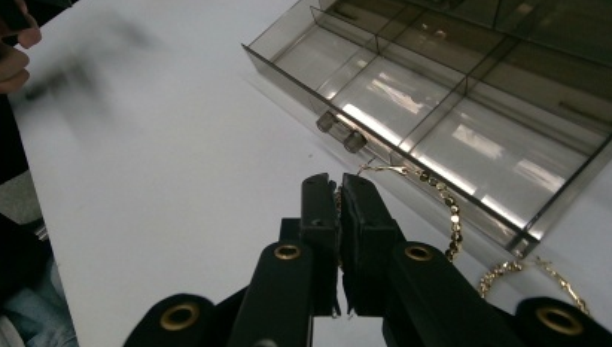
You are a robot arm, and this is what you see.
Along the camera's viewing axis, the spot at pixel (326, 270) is 2.9 inches out.
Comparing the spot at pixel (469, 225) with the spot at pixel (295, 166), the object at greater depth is the spot at pixel (295, 166).
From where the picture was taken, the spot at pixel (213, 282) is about 7.7 inches away.
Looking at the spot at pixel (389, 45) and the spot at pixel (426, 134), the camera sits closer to the spot at pixel (426, 134).
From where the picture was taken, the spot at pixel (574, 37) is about 7.7 inches away.
